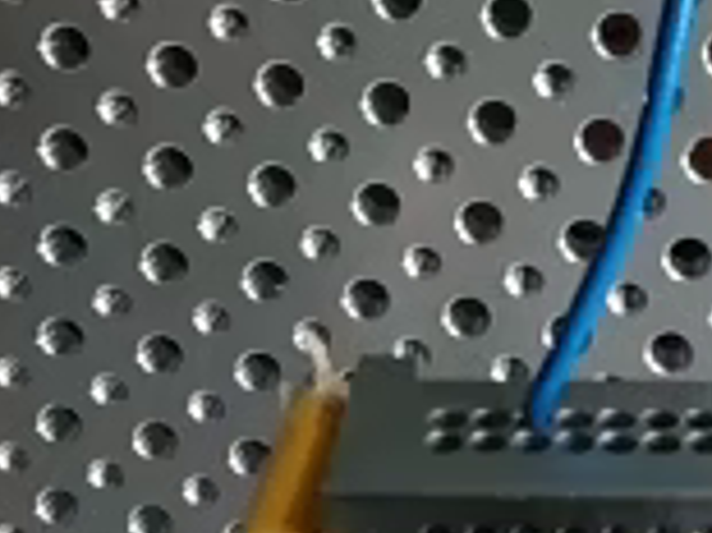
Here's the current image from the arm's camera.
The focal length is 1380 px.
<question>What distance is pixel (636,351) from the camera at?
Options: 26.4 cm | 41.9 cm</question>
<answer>26.4 cm</answer>
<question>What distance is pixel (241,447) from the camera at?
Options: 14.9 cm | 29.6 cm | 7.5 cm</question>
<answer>29.6 cm</answer>
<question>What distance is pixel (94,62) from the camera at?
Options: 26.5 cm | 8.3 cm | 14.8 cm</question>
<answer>26.5 cm</answer>
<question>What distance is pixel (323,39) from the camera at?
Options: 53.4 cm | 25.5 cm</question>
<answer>25.5 cm</answer>
